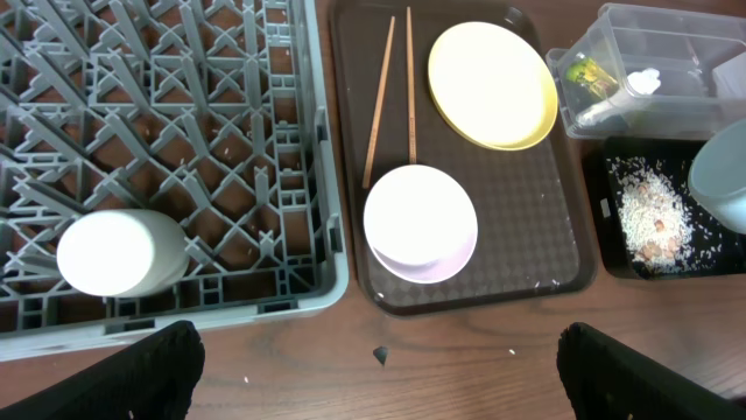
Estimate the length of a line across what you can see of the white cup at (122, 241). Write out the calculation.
True span ≈ 5.8 cm
Opposite edges: (122, 210), (122, 296)
Apparent span = 296 - 210 = 86 px
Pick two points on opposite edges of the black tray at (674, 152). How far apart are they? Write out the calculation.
True span ≈ 19.5 cm
Opposite edges: (655, 139), (672, 278)
Apparent span = sqrt((672 - 655)^2 + (278 - 139)^2) = 140 px
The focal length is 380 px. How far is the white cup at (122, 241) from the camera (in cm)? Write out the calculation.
Distance = focal length * true span / apparent span = 380 * 5.8 / 86 = 25.6 cm
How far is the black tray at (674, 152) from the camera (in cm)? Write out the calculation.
Distance = focal length * true span / apparent span = 380 * 19.5 / 140 = 52.9 cm
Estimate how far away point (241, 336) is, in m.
0.351
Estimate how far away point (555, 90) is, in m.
0.500
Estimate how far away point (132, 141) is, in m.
0.322
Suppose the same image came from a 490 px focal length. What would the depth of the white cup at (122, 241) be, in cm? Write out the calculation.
Distance = focal length * true span / apparent span = 490 * 5.8 / 86 = 33.0 cm
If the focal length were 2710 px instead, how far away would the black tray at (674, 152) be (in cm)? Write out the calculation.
Distance = focal length * true span / apparent span = 2710 * 19.5 / 140 = 377.5 cm
